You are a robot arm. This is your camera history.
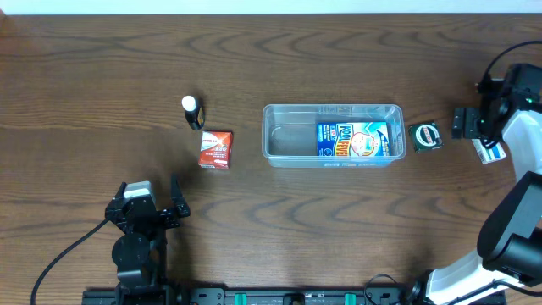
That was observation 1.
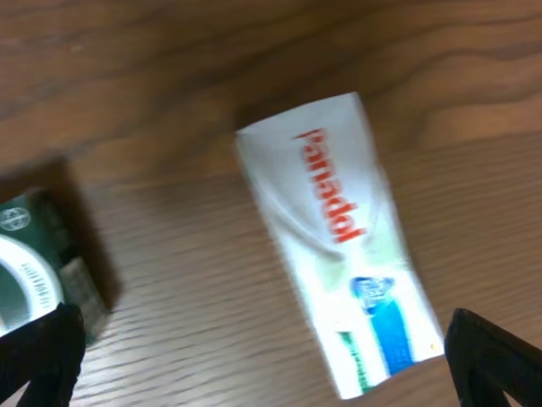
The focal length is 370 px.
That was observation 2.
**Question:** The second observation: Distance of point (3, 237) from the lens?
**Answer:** 0.129 metres

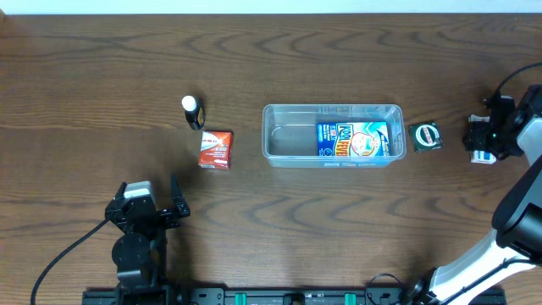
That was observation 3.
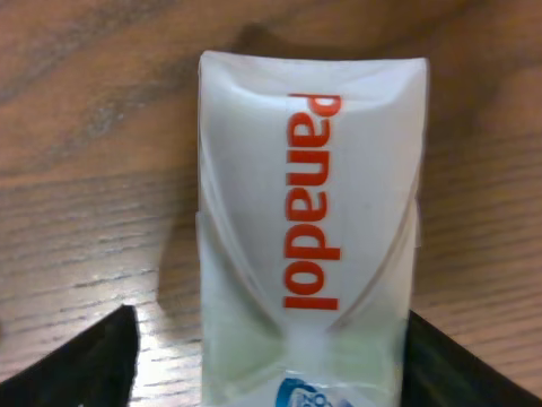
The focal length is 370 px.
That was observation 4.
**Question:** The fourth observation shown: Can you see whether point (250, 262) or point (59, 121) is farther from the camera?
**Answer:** Point (59, 121)

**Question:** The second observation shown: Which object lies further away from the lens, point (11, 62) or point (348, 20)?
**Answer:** Point (348, 20)

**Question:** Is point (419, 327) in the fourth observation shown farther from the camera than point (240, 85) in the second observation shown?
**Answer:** No

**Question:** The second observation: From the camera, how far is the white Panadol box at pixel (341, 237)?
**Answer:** 0.144 metres

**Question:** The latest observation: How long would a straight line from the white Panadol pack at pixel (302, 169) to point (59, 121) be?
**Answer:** 0.074 metres

